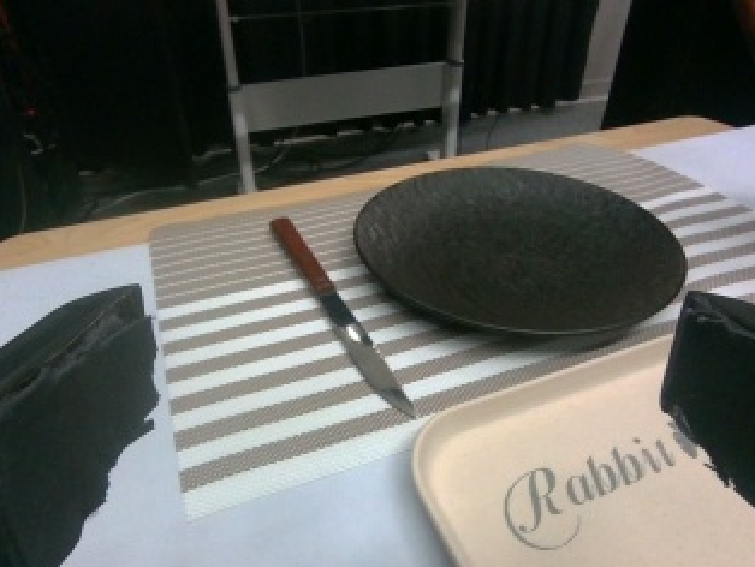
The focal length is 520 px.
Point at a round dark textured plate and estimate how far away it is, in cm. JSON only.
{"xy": [513, 248], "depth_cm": 35.9}
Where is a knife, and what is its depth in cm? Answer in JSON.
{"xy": [349, 330], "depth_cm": 30.0}
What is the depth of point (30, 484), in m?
0.061
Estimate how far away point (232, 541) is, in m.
0.203
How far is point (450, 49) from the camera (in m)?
1.726
